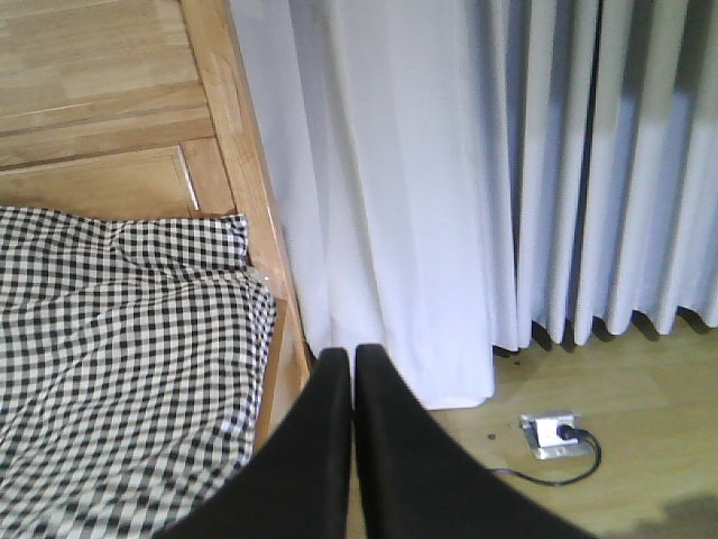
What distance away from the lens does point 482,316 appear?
1.18m

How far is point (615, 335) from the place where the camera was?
146.3 centimetres

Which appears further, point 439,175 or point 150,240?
point 439,175

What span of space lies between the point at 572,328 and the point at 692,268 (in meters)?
0.32

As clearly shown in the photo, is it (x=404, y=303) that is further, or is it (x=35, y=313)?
(x=404, y=303)

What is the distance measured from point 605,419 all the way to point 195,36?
3.718ft

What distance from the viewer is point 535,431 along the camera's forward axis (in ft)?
3.99

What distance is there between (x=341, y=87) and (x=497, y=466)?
0.83m

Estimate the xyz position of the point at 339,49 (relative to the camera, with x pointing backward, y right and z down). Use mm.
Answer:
(-935, -14, -327)

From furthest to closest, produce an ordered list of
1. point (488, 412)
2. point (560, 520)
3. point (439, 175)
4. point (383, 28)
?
point (488, 412) → point (439, 175) → point (383, 28) → point (560, 520)

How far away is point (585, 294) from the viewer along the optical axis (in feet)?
4.37

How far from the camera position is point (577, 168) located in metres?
1.18

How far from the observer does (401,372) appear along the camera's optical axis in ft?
3.91

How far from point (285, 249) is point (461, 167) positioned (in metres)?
0.38

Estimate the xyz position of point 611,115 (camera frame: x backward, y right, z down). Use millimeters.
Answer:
(-1120, 524, -260)

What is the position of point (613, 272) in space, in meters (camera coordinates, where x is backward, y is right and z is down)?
(-1.352, 0.636, 0.063)

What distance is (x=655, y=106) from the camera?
113.2 centimetres

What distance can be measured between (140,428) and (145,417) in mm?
20

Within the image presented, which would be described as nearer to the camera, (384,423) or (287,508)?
(287,508)

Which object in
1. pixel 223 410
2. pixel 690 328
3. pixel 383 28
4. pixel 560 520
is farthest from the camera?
pixel 690 328

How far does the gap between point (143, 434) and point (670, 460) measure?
3.373 feet

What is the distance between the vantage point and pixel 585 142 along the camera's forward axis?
3.861 feet

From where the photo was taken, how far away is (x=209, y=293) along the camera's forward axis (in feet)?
2.89
